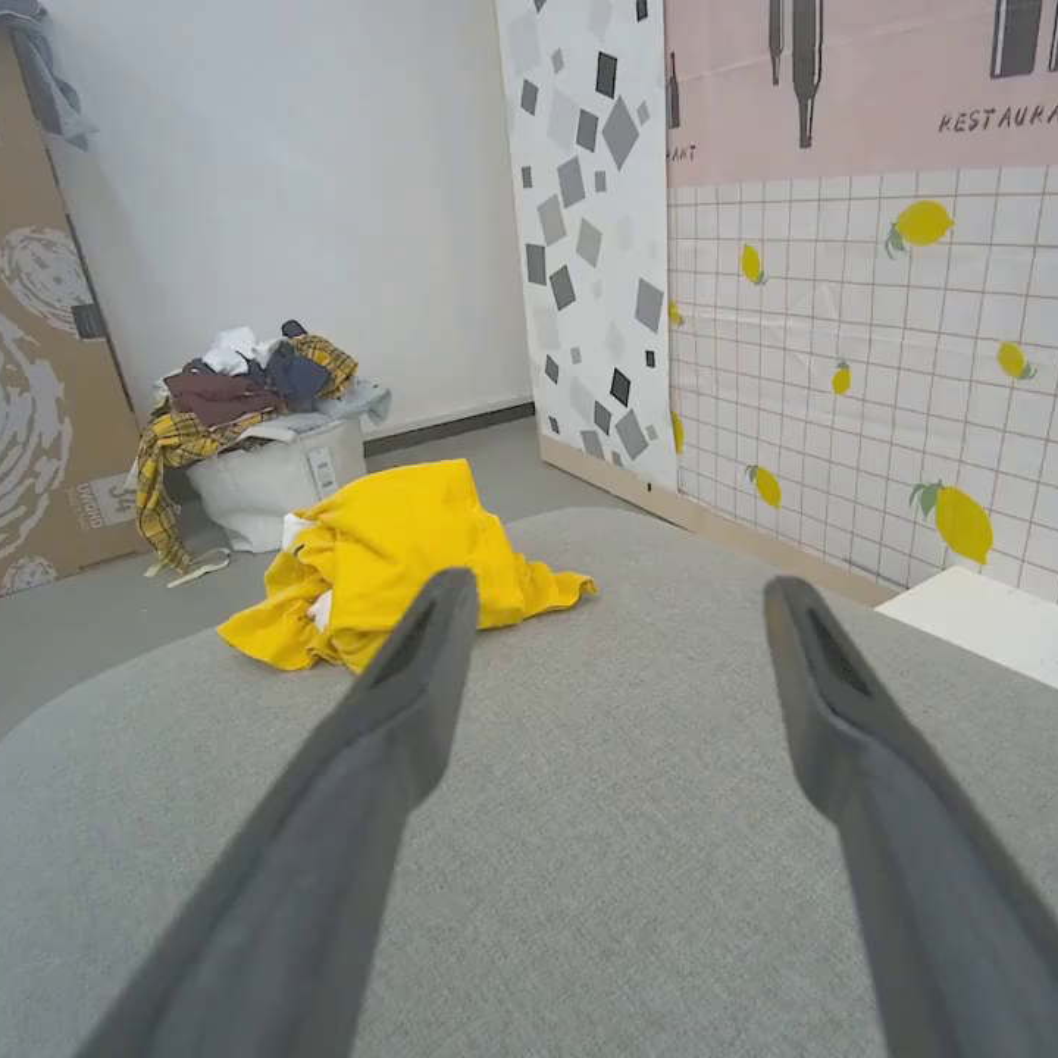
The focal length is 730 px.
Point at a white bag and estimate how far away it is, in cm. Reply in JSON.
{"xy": [263, 482], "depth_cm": 147.3}
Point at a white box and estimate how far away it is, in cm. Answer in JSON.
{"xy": [1054, 644], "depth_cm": 79.3}
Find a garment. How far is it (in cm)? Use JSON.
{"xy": [400, 526], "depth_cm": 46.2}
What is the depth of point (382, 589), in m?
0.429
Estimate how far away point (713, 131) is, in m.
1.082
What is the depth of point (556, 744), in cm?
37.0
